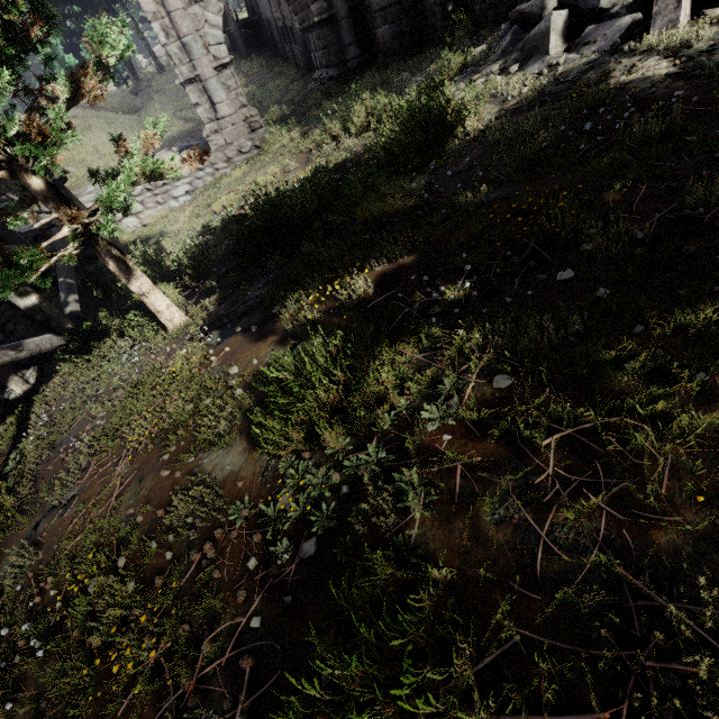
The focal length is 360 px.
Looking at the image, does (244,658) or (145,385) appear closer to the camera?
(244,658)

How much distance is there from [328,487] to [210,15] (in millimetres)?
16914

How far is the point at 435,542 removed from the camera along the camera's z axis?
6.63 feet

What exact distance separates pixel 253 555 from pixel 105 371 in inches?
237

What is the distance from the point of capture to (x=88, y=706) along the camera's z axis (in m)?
2.44

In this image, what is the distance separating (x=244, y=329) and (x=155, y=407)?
1.46 metres

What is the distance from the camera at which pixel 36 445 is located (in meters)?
6.36

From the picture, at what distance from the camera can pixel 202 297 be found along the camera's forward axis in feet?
23.9

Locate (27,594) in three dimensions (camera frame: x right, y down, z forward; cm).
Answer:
(-317, 224, 343)

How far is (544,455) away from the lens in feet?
6.45

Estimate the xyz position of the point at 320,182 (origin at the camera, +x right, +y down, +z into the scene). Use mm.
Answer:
(-802, -3661, 7438)

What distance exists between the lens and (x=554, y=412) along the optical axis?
2119 millimetres

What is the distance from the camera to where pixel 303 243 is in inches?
246

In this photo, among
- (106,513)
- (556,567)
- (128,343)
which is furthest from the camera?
(128,343)

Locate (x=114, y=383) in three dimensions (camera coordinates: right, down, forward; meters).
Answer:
(-4.25, 0.42, 6.22)

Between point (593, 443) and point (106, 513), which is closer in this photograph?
point (593, 443)

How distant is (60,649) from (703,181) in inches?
239

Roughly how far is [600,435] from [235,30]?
35.4 metres

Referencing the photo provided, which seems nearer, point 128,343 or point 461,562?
point 461,562

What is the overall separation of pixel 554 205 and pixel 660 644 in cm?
318

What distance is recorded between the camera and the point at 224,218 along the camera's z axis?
10477mm

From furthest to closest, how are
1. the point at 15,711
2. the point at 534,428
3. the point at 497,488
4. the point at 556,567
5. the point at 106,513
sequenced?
1. the point at 106,513
2. the point at 15,711
3. the point at 534,428
4. the point at 497,488
5. the point at 556,567

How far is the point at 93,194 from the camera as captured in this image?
45.2 ft
